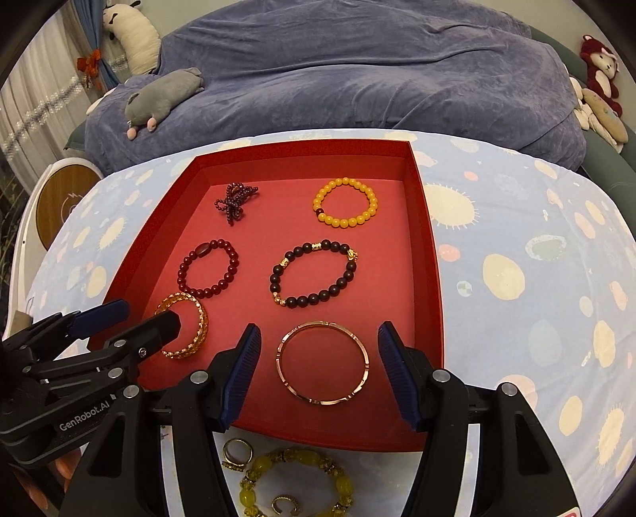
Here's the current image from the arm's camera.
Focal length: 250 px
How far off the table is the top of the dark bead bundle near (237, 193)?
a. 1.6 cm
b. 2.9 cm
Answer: a. 1.6 cm
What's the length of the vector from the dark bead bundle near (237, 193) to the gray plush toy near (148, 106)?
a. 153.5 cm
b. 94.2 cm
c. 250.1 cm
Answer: b. 94.2 cm
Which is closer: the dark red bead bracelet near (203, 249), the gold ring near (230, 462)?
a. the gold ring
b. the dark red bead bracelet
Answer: a. the gold ring
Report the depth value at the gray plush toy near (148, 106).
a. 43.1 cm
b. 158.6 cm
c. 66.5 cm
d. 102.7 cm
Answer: c. 66.5 cm
